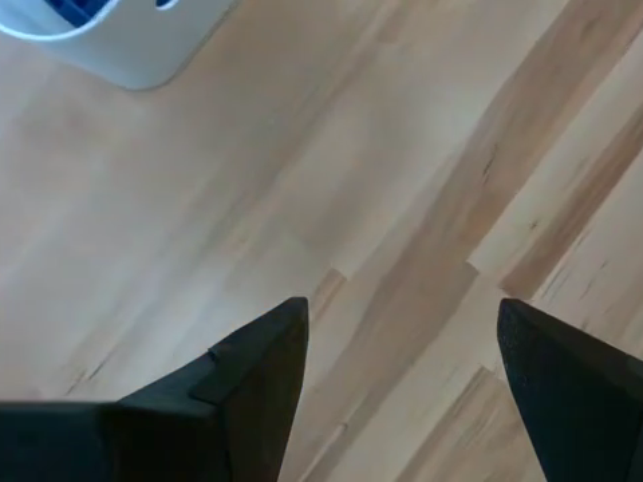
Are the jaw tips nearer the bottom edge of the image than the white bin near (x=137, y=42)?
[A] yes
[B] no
A

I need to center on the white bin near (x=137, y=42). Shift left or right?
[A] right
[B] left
B

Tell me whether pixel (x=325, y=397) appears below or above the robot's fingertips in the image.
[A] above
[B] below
B

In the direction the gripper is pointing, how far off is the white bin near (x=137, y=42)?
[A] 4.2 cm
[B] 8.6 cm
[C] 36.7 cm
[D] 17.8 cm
B

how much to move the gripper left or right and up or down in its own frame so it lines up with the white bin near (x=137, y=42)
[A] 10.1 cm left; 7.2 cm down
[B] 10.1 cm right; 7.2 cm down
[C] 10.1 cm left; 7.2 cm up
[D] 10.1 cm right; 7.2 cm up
C

